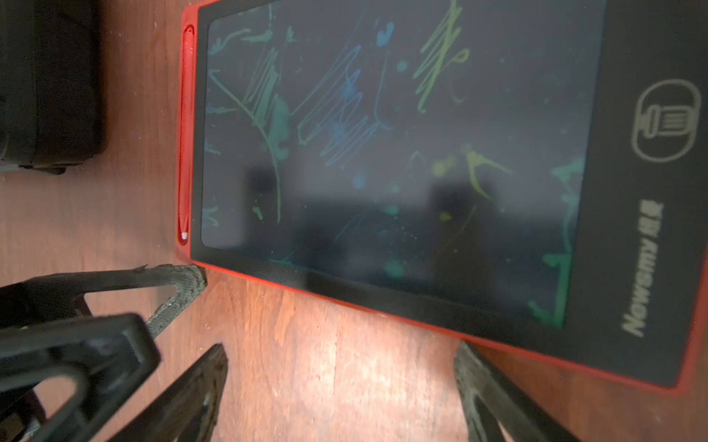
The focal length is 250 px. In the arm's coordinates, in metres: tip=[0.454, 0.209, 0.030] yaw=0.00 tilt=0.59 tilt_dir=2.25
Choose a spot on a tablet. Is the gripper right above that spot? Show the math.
Tablet: at (446, 164)
Going straight down, the gripper lands at: (360, 340)
Offset right in the image: about 0.034 m
Offset up in the image: about 0.070 m
Image right, in the arm's axes = (cos(yaw), sin(yaw)) = (cos(0.00), sin(0.00)) = (1.000, 0.000)
Image up, in the arm's axes = (-sin(yaw), cos(yaw)) = (0.000, 1.000)
Move = offset right * image right + offset up * image up = 0.034 * (1.000, 0.000) + 0.070 * (0.000, 1.000) = (0.034, 0.070) m
Goal = tip + move = (0.454, 0.209) + (0.034, 0.070) = (0.488, 0.279) m
Distance to move = sqrt(0.034^2 + 0.070^2) = 0.078 m
Lined up (within 0.02 m)? 0.078 >= 0.02, so no
